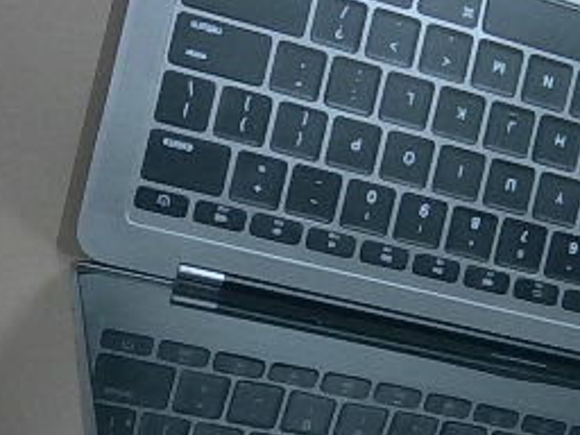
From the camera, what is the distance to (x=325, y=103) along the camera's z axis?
34.1 cm

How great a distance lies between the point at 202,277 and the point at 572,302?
130 millimetres

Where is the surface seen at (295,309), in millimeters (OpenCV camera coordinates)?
(2, 30, 340)

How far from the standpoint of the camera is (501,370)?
13.51 inches

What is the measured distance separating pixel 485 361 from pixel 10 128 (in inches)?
6.72

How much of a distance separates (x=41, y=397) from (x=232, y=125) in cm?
10.4

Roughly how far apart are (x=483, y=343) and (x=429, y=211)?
4.9cm

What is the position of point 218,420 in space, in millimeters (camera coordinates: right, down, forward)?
(-16, 45, 233)

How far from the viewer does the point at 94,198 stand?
0.322 m

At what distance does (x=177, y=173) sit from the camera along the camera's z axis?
0.328 meters

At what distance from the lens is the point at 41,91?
32.5cm

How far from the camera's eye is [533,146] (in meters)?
0.361

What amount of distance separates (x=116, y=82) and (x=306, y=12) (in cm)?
6.5

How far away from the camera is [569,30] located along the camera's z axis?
36.4 cm

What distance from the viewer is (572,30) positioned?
1.196 ft

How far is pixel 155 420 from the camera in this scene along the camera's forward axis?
22.6 centimetres

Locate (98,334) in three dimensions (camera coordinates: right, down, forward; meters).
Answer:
(-0.049, 0.030, 0.270)
